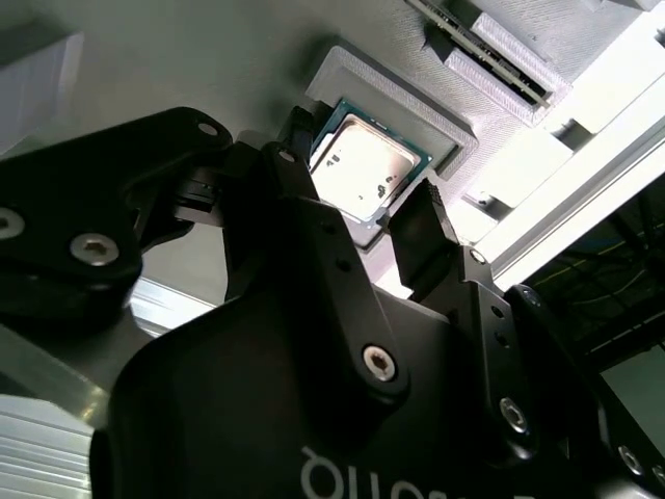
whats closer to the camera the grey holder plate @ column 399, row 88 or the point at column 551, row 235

the grey holder plate @ column 399, row 88

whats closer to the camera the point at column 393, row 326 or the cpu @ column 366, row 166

the point at column 393, row 326

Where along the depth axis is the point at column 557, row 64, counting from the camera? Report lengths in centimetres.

roughly 13.0 centimetres

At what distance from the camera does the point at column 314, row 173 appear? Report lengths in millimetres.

roughly 143 millimetres

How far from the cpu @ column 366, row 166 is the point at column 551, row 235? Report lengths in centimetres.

roughly 9.8 centimetres

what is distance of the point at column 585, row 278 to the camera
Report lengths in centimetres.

roughly 132.5 centimetres

